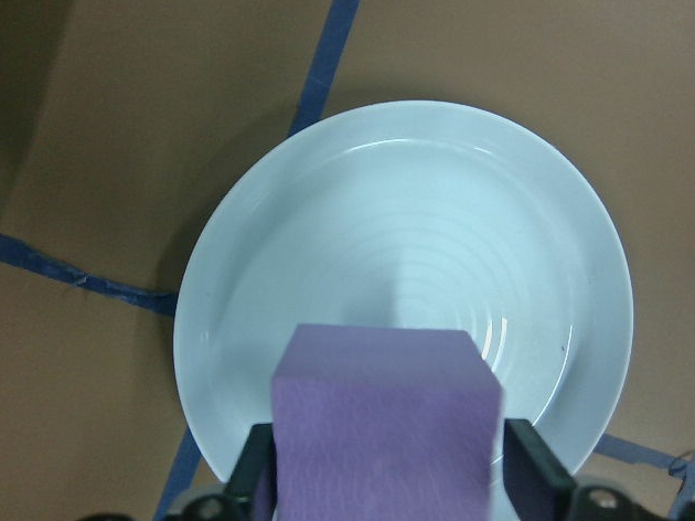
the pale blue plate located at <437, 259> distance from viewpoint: 21.6 cm
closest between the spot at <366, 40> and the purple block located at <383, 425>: the purple block located at <383, 425>
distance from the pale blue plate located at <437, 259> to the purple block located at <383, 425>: 9.7 cm
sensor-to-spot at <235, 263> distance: 20.1 cm
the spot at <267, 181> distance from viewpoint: 19.5 cm
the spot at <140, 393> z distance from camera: 21.0 cm
